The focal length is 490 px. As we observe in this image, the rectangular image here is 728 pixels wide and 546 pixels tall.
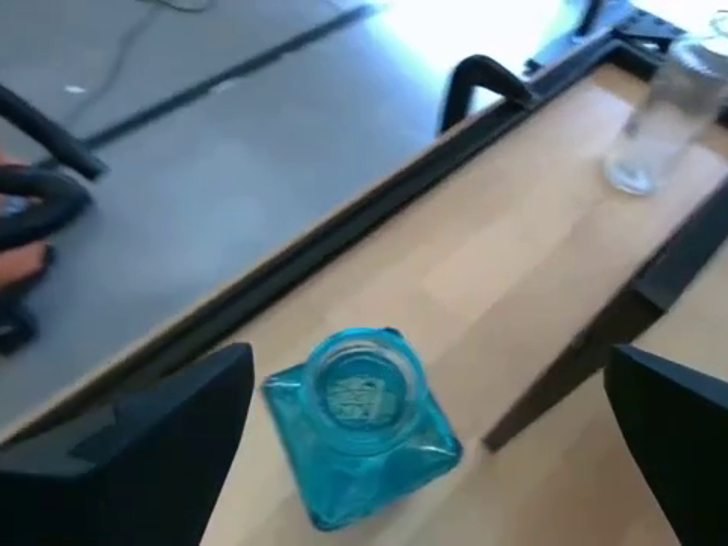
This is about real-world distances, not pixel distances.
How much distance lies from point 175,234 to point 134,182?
239mm

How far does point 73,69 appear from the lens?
1.696 metres

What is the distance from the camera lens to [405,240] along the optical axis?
362mm

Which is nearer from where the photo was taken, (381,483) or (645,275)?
(645,275)

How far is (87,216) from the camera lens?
1.366 metres

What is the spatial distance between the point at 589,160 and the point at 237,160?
4.096 feet

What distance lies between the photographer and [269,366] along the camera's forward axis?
30.6 cm

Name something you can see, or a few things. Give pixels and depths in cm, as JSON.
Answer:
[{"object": "teal vase", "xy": [360, 422], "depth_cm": 17.7}]

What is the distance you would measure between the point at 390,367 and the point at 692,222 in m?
0.112

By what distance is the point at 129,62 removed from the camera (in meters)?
1.724

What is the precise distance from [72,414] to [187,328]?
0.248 feet

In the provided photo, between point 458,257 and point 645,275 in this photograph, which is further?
point 458,257

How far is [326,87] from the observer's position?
5.541ft

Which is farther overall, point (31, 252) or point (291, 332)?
point (31, 252)

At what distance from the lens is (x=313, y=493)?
7.44 inches

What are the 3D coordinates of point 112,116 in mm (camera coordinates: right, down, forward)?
(-795, -498, 1581)

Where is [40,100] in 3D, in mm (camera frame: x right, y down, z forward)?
(-1042, -554, 1609)

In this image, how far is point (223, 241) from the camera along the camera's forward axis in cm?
133.4
